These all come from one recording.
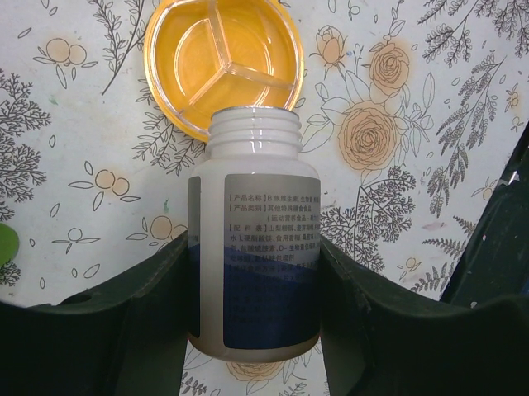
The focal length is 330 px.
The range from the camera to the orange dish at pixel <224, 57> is 15.7 cm.
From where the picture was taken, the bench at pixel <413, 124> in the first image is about 19.7 cm away.
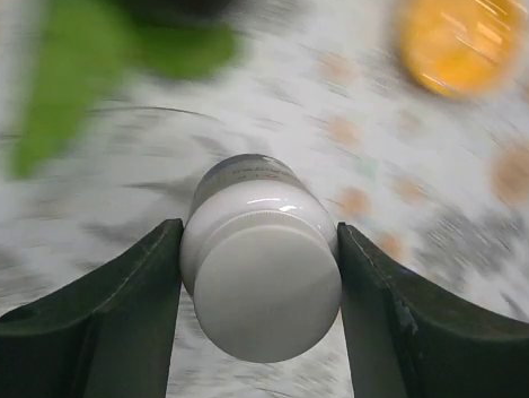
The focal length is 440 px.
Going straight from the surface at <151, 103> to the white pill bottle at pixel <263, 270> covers 13.5 cm.
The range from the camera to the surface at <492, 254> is 29.2 cm.
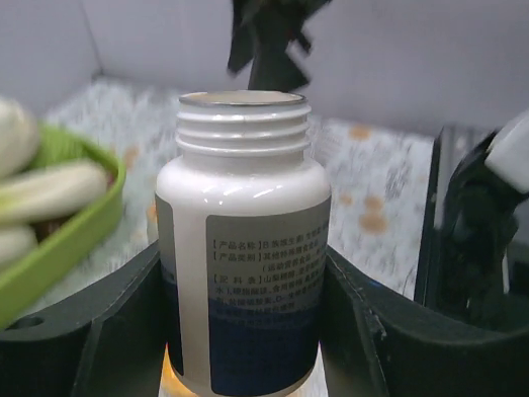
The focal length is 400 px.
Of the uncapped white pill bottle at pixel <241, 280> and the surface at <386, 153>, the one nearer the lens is the uncapped white pill bottle at pixel <241, 280>.
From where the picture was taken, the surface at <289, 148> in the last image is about 9.8 cm away.
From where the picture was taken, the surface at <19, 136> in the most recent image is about 42.4 cm away.
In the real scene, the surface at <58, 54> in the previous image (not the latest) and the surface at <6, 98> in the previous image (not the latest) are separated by 4.9 cm, point to point.
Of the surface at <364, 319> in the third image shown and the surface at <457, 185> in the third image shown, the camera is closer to the surface at <364, 319> in the third image shown.
